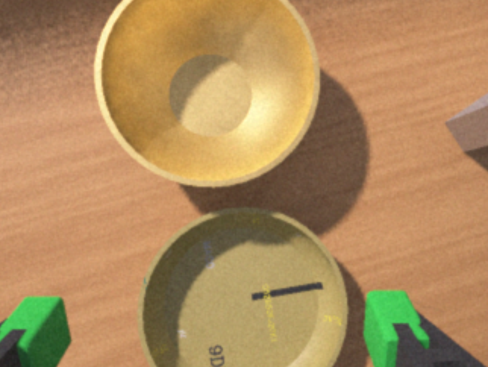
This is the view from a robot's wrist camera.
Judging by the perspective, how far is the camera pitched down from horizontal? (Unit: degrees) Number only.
85
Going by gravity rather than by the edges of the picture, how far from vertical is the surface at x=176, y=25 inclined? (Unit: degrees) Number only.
44
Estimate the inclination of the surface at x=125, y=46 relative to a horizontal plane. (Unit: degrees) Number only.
62
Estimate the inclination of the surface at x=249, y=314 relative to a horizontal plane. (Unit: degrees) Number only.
0
